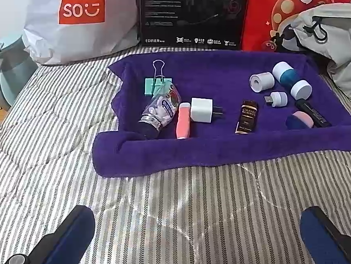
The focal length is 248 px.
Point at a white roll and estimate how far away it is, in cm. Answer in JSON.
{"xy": [261, 82], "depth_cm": 38.1}
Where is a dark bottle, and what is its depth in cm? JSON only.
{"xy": [247, 117], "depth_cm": 33.7}
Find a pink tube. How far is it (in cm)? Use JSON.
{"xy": [184, 121], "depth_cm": 31.5}
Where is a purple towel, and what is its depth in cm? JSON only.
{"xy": [226, 152], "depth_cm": 28.3}
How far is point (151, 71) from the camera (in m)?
0.40
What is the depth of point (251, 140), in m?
0.28
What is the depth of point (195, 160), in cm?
28.4
